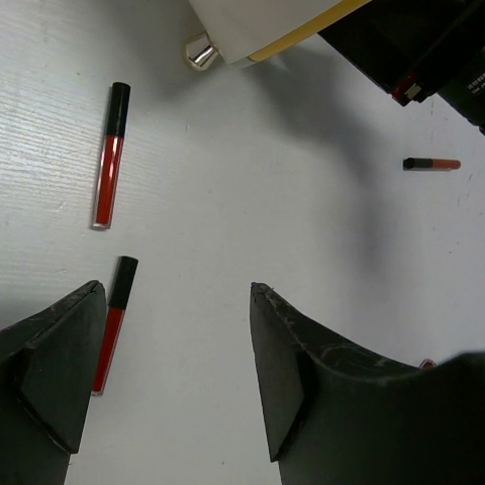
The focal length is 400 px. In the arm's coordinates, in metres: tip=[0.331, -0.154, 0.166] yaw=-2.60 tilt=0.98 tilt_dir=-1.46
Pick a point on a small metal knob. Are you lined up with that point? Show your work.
Small metal knob: pixel (201, 53)
Where the gripper would land if lowered straight down: (69, 264)
Error right in the picture ~ 0.090 m
Error up in the picture ~ 0.158 m
Picture right, in the arm's axes = (cos(yaw), sin(yaw)) = (cos(-2.60), sin(-2.60)) = (-0.857, -0.516)
Picture up, in the arm's axes = (-sin(yaw), cos(yaw)) = (0.516, -0.857)
Move = error right * picture right + error up * picture up = 0.090 * (-0.857, -0.516) + 0.158 * (0.516, -0.857) = (0.004, -0.182) m
Target = tip + move = (0.331, -0.154) + (0.004, -0.182) = (0.335, -0.336) m
Length of the move = sqrt(0.004**2 + (-0.182)**2) = 0.182 m
Lined up (within 0.02 m)? 0.182 >= 0.02, so no
